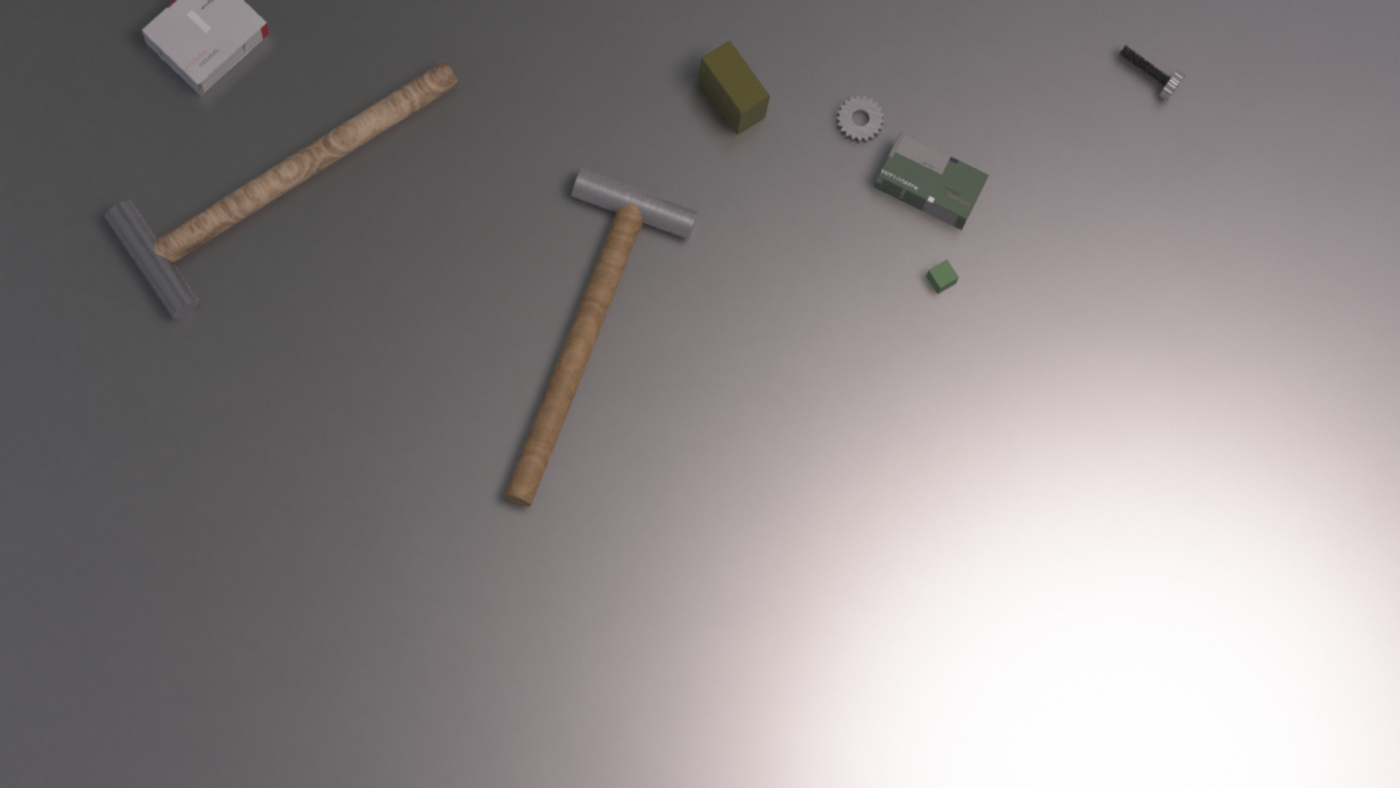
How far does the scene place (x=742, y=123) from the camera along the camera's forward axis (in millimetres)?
2764

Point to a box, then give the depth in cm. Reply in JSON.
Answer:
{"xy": [733, 87], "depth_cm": 274.0}

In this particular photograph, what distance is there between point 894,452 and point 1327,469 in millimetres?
382

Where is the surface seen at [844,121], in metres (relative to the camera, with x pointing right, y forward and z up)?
(0.129, 2.788, 0.243)

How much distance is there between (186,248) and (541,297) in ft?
1.02

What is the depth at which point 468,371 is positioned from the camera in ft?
8.92

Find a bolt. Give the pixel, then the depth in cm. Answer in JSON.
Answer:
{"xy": [1153, 72], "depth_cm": 280.7}

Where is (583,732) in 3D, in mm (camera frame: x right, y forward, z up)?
(-99, 2644, -287)

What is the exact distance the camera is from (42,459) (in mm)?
2679

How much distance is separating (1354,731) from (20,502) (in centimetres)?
116.0

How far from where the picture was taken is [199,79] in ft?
9.01

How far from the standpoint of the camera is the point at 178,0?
2.76 metres

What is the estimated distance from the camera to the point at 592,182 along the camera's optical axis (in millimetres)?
2743

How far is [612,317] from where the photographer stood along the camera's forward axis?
8.989 feet

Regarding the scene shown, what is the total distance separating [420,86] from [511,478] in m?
0.36

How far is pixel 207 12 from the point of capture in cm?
276.2
